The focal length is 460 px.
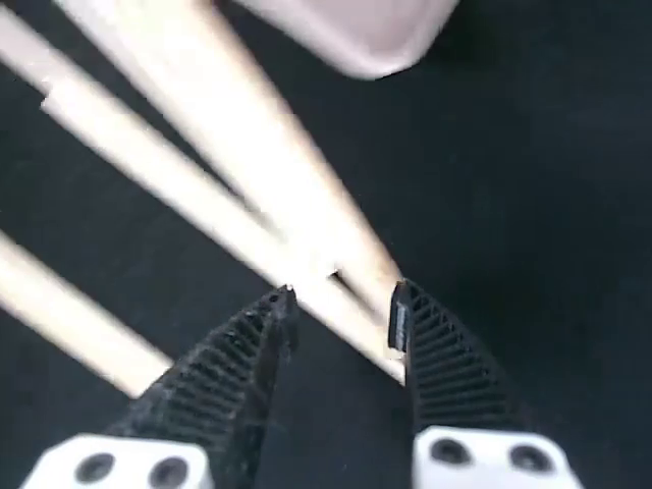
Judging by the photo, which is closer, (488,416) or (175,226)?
(488,416)

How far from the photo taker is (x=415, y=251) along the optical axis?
0.183 metres

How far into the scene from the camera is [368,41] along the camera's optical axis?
0.176 meters

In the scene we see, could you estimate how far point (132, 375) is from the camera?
0.172 meters

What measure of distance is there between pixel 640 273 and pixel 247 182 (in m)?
0.168

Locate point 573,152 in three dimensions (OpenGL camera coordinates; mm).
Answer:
(103, 35, -189)

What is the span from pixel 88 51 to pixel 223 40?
48 millimetres

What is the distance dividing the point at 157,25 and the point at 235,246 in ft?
0.276

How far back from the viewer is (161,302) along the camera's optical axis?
0.172 metres

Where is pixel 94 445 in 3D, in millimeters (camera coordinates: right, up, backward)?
(-37, -34, -76)

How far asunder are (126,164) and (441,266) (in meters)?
0.126

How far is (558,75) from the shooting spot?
7.38 inches

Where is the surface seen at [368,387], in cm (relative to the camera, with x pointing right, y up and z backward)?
(1.9, -5.9, -18.4)

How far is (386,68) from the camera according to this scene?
0.586ft

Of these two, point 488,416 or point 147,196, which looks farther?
point 147,196

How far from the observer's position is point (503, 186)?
186mm

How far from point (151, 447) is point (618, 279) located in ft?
0.637

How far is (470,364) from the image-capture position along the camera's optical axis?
0.100m

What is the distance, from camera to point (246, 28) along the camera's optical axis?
0.172m

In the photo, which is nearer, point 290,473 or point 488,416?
point 488,416

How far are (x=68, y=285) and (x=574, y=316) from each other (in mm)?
198
